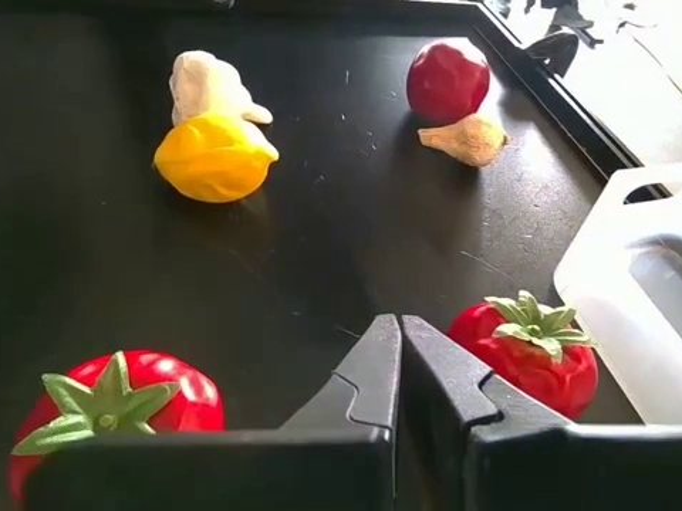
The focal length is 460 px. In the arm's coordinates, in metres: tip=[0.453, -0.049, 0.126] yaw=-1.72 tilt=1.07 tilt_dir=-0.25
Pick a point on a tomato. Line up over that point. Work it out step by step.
Tomato: pixel (516, 332)
Where the gripper would land: (334, 479)
Error right in the image ≈ 0.068 m
Error up in the image ≈ 0.046 m
Image right, in the arm's axes = (cos(yaw), sin(yaw)) = (cos(-1.72), sin(-1.72)) = (-0.149, -0.989)
Image up, in the arm's axes = (-sin(yaw), cos(yaw)) = (0.989, -0.149)
Move = error right * image right + error up * image up = 0.068 * (-0.149, -0.989) + 0.046 * (0.989, -0.149) = (0.035, -0.074) m
Goal = tip + move = (0.453, -0.049) + (0.035, -0.074) = (0.488, -0.123) m
Length of the move = sqrt(0.035^2 + (-0.074)^2) = 0.082 m
Already lined up (within 0.02 m)? 0.082 >= 0.02, so no
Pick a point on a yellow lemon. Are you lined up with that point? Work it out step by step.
Yellow lemon: pixel (216, 155)
Where the gripper would land: (334, 479)
Error right in the image ≈ -0.079 m
Error up in the image ≈ 0.158 m
Image right, in the arm's axes = (cos(yaw), sin(yaw)) = (cos(-1.72), sin(-1.72)) = (-0.149, -0.989)
Image up, in the arm's axes = (-sin(yaw), cos(yaw)) = (0.989, -0.149)
Move = error right * image right + error up * image up = -0.079 * (-0.149, -0.989) + 0.158 * (0.989, -0.149) = (0.168, 0.055) m
Goal = tip + move = (0.453, -0.049) + (0.168, 0.055) = (0.621, 0.006) m
Length of the move = sqrt(0.168^2 + 0.055^2) = 0.177 m
Lined up (within 0.02 m)? 0.177 >= 0.02, so no
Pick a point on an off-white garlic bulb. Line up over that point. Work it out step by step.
Off-white garlic bulb: pixel (206, 85)
Where the gripper would land: (334, 479)
Error right in the image ≈ -0.096 m
Error up in the image ≈ 0.210 m
Image right, in the arm's axes = (cos(yaw), sin(yaw)) = (cos(-1.72), sin(-1.72)) = (-0.149, -0.989)
Image up, in the arm's axes = (-sin(yaw), cos(yaw)) = (0.989, -0.149)
Move = error right * image right + error up * image up = -0.096 * (-0.149, -0.989) + 0.210 * (0.989, -0.149) = (0.222, 0.064) m
Goal = tip + move = (0.453, -0.049) + (0.222, 0.064) = (0.675, 0.015) m
Length of the move = sqrt(0.222^2 + 0.064^2) = 0.231 m
Already lined up (within 0.02 m)? 0.231 >= 0.02, so no
